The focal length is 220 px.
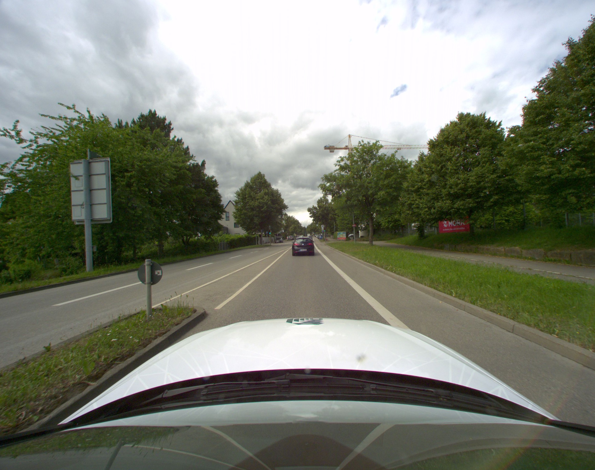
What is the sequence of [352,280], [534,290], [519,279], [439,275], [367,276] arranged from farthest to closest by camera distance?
[367,276]
[352,280]
[439,275]
[519,279]
[534,290]

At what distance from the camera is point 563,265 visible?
9814mm

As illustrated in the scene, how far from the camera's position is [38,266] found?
18111 millimetres

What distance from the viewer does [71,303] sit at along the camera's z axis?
19.0 ft

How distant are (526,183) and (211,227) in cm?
2815

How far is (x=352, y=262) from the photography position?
476 inches

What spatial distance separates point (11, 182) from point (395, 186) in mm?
28524

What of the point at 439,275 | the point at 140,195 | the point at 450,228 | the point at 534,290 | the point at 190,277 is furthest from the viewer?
the point at 450,228

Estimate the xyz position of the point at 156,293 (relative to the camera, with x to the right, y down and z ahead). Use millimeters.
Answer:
(-4115, 1671, 6332)

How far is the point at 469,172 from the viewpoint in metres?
15.5

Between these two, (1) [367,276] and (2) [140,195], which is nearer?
(1) [367,276]

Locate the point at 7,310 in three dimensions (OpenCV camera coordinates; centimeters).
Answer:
(-720, 186, 546)

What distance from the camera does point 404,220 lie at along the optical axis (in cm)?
2879

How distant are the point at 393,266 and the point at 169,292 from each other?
8.09 m

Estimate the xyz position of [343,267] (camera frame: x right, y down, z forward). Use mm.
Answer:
(1921, 1553, 10228)

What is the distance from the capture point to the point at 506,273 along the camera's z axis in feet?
20.9

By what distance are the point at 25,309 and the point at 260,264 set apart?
801cm

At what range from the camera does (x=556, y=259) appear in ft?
36.7

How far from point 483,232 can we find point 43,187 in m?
32.4

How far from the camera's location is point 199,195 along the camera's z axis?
2251 cm

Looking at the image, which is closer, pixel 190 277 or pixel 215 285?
pixel 215 285

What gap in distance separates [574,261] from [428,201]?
28.0ft

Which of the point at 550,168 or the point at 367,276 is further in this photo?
the point at 550,168
